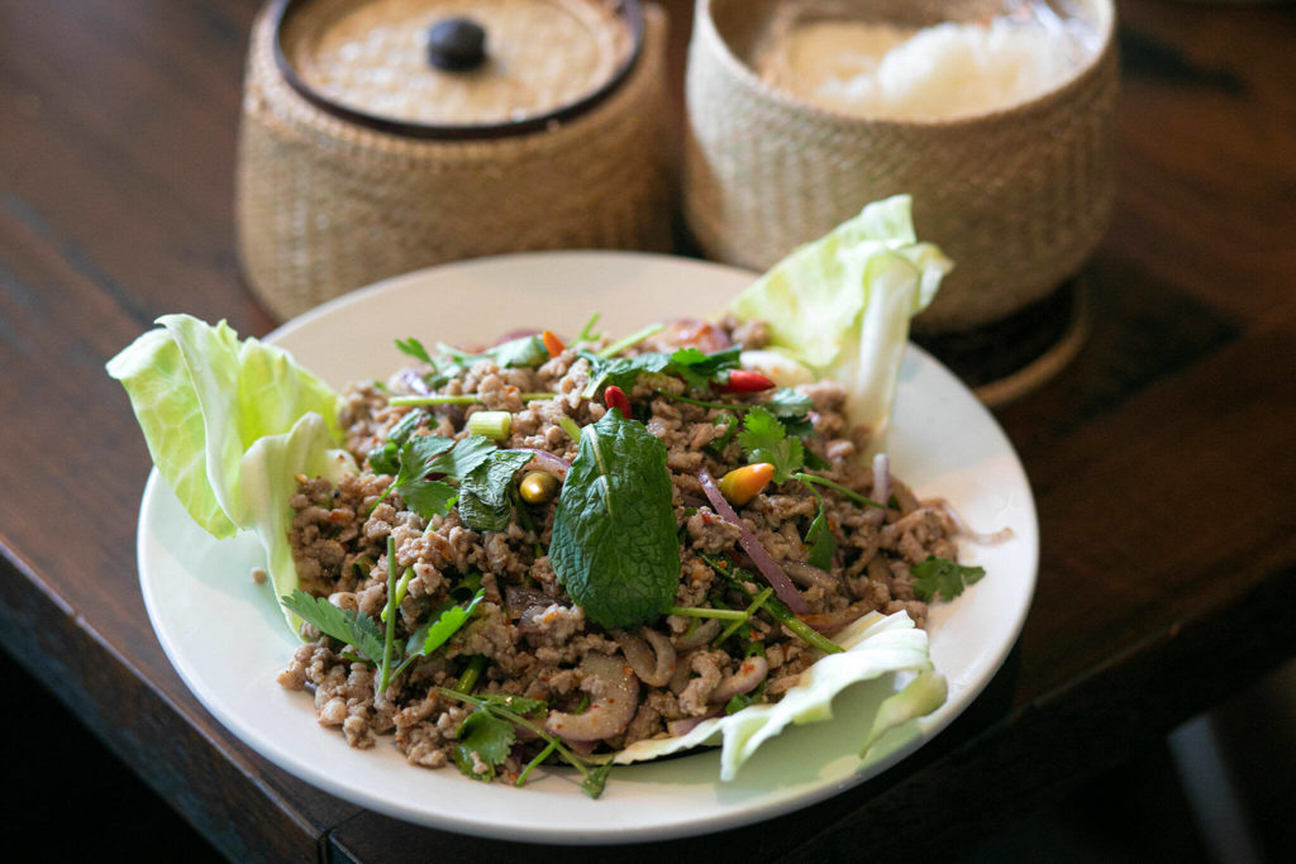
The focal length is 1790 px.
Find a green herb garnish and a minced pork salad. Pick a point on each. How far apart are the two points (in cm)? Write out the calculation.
Green herb garnish: at (616, 526), depth ~ 47.6 cm
Minced pork salad: at (582, 523), depth ~ 47.8 cm
Gap in the image plane ~ 0.9 cm
Depth gap = 47.8 - 47.6 = 0.2 cm
Distance = sqrt(gap in the image plane**2 + depth gap**2) = sqrt(0.9**2 + 0.2**2) = 0.9 cm
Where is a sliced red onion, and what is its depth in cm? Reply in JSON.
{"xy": [753, 547], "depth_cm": 49.8}
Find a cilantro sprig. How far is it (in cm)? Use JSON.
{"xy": [501, 735], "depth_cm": 46.9}
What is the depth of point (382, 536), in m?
0.509
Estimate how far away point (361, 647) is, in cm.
48.4
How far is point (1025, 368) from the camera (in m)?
0.660
